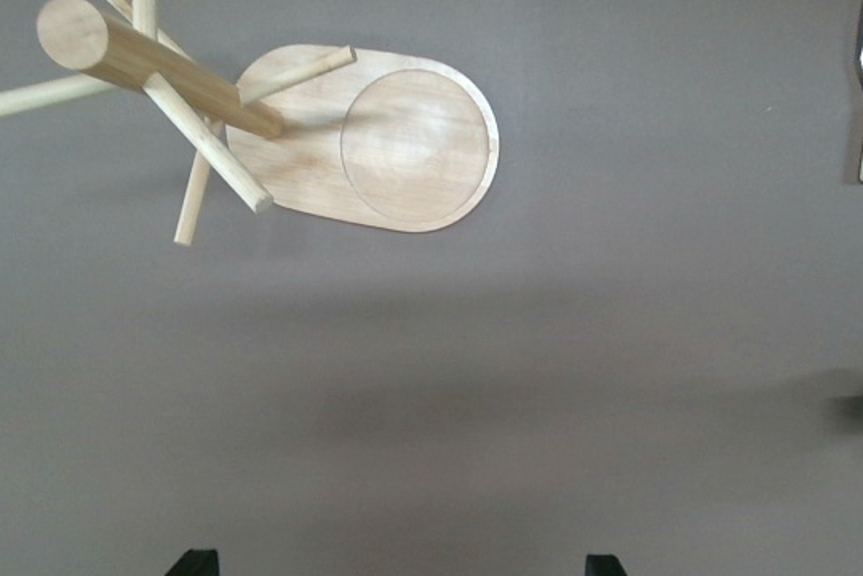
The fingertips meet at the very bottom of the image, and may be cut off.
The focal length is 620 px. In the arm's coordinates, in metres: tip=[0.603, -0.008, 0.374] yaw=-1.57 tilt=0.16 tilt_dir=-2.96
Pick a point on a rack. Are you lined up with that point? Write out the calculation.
Rack: pixel (361, 148)
Going straight down, the gripper lands at: (419, 294)
Gap right in the picture ≈ -0.042 m
Gap up in the picture ≈ 0.120 m
Picture right, in the arm's axes = (cos(yaw), sin(yaw)) = (cos(-1.57), sin(-1.57)) = (0.001, -1.000)
Picture up, in the arm's axes = (-sin(yaw), cos(yaw)) = (1.000, 0.001)
Move = gap right · picture right + gap up · picture up = -0.042 · (0.001, -1.000) + 0.120 · (1.000, 0.001) = (0.120, 0.042) m
New position = tip + move = (0.603, -0.008) + (0.120, 0.042) = (0.723, 0.034) m
Distance to move = √(0.120² + 0.042²) = 0.127 m
Lined up (within 0.02 m)? 0.127 ≥ 0.02, so no
